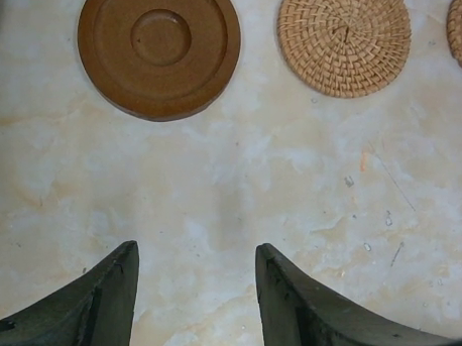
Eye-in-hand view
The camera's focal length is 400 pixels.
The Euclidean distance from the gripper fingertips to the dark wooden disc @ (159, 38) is 7.1 in.
